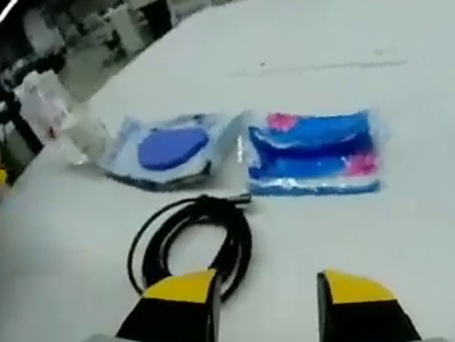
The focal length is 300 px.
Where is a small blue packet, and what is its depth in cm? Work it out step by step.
Location: (301, 154)
Opposite edges: (247, 155), (377, 151)
Size in the image = √((377 − 247)² + (155 − 151)²) = 130 px
Real size ≈ 12.9 cm
Distance = focal length × real size / size in the image = 300 × 12.9 / 130 = 29.8 cm
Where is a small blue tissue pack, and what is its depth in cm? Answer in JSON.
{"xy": [174, 153], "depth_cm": 35.1}
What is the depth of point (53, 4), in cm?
382.5
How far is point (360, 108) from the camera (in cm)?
33.5
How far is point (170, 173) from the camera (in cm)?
33.3
